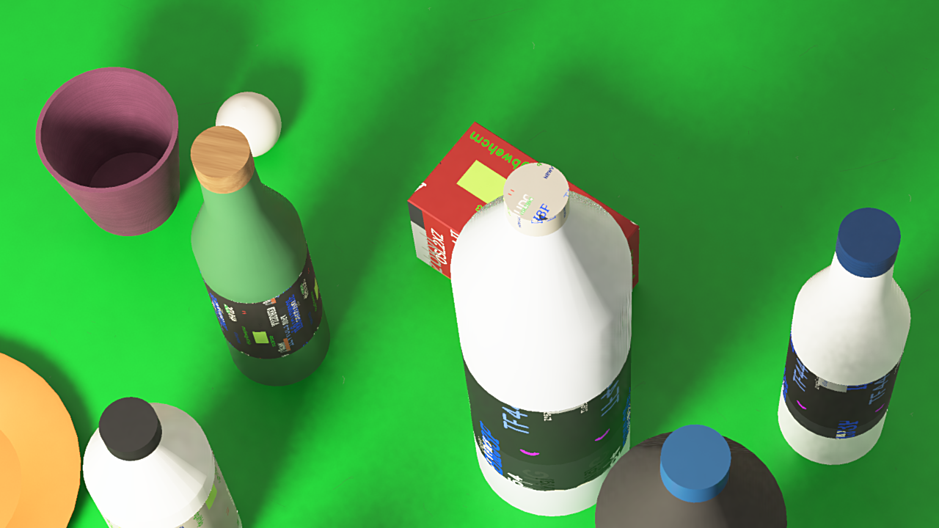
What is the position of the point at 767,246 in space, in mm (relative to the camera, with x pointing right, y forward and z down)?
(177, 1396, -11)

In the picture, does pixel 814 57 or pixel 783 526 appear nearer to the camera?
pixel 783 526

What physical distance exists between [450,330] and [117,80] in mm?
245

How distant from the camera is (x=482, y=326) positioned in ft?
3.692

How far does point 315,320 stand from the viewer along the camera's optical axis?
133.3 centimetres

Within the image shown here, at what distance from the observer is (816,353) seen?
3.981 feet

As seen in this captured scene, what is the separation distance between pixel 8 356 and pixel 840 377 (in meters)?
0.496

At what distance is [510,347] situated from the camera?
3.690 feet

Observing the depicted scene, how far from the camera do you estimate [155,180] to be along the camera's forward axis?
1.360 metres

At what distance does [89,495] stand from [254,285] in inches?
7.39

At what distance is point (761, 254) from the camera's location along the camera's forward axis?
1394mm

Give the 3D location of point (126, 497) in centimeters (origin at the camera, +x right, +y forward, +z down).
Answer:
(-17.6, 120.7, 12.0)

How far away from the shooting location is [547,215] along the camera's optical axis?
106.4 centimetres

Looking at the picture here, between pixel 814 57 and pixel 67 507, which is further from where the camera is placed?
pixel 814 57

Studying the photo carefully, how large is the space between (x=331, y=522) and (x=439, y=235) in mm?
175

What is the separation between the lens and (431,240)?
4.481ft

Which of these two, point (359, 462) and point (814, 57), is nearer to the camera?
point (359, 462)
